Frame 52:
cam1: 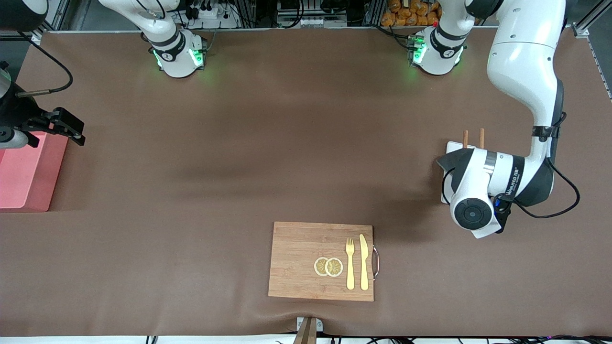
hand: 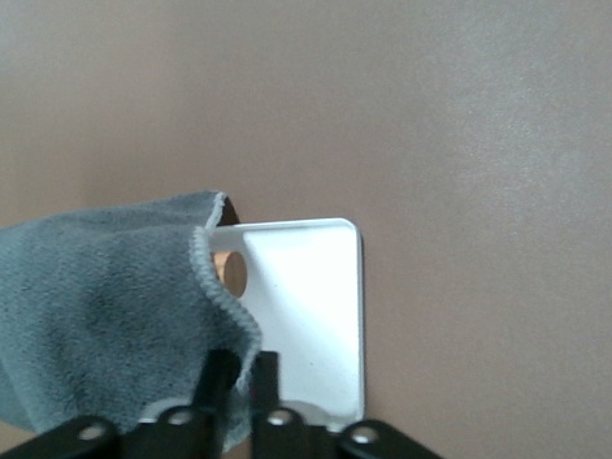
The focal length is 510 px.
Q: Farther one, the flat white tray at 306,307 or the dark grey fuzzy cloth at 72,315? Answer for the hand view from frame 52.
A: the flat white tray
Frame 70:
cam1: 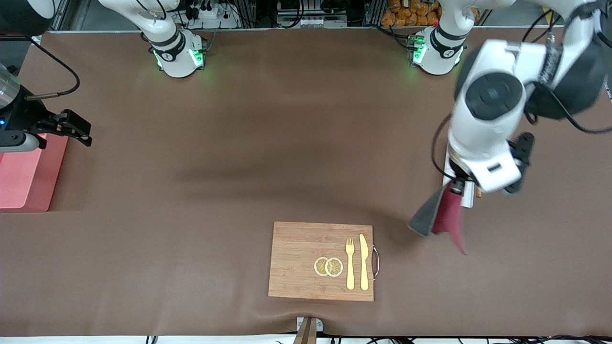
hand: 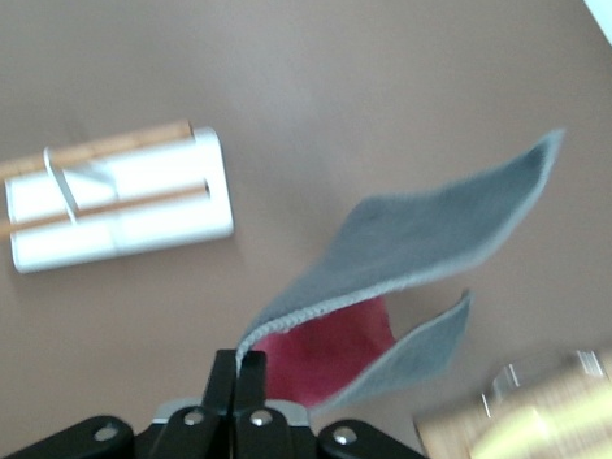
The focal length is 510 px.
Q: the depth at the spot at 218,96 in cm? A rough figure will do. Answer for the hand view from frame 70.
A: around 53 cm
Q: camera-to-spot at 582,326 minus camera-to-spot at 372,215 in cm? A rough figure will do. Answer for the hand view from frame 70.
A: around 22 cm
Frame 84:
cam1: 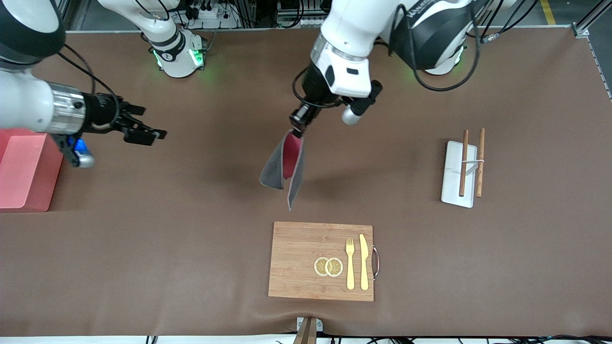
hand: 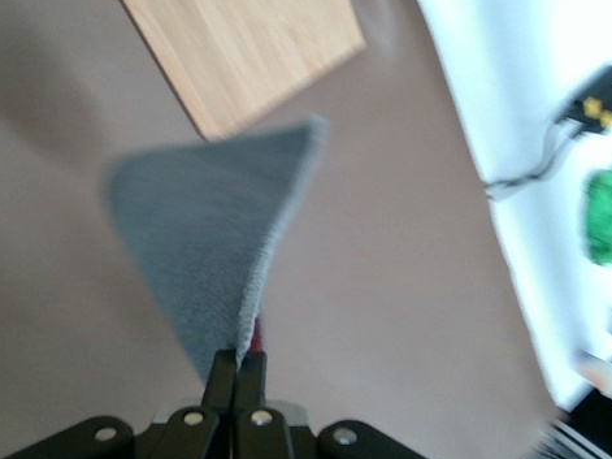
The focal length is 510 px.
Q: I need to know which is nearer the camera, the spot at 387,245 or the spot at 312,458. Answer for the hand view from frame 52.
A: the spot at 312,458
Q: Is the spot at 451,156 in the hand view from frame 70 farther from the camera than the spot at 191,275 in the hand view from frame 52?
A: yes
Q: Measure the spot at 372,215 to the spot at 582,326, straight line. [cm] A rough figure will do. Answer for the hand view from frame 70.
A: around 33 cm
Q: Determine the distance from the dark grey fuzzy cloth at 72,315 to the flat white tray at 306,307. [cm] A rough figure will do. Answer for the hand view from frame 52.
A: around 14 cm
